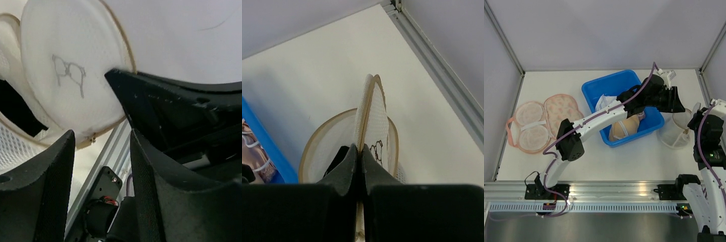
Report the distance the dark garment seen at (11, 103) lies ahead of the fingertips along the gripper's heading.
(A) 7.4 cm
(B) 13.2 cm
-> B
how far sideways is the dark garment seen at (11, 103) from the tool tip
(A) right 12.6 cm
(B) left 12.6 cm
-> B
